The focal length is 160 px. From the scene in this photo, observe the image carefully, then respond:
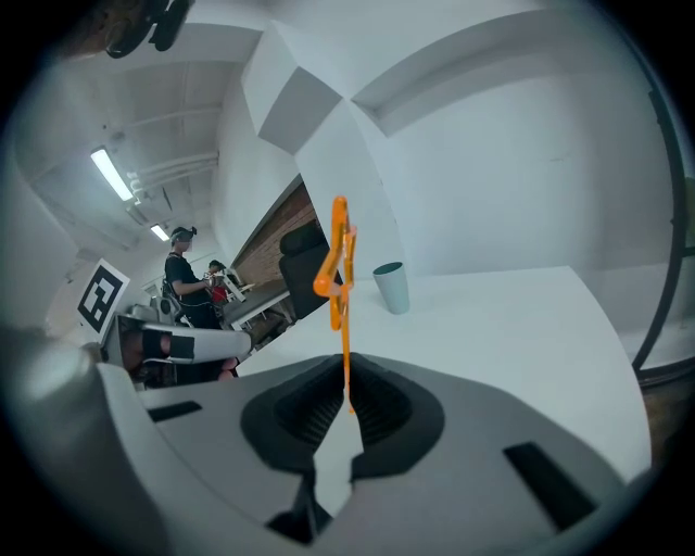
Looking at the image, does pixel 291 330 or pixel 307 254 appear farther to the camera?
pixel 307 254

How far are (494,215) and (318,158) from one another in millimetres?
740

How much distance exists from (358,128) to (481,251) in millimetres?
637

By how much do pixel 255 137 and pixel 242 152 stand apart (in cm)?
36.3

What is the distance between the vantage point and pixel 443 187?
0.523 meters

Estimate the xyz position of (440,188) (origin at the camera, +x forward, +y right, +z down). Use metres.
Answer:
(0.533, 0.355, -0.329)

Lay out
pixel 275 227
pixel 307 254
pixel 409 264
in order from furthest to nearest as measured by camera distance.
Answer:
pixel 275 227, pixel 307 254, pixel 409 264

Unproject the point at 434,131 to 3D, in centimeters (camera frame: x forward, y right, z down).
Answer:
(44.3, 32.2, -52.4)

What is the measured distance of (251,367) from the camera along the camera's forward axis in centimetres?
39.1

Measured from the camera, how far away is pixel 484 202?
1.467 ft

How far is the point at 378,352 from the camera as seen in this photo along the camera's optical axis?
12.09 inches

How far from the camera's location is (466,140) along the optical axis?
0.392 metres

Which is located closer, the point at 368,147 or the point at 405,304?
the point at 405,304

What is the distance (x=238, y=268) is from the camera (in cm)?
398.9

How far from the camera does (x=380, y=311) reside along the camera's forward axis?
454 millimetres

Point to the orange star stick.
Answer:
(339,272)

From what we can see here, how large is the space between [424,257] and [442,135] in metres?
0.499

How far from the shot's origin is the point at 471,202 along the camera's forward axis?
47.9cm

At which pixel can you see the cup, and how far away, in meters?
(392,286), 0.373 meters
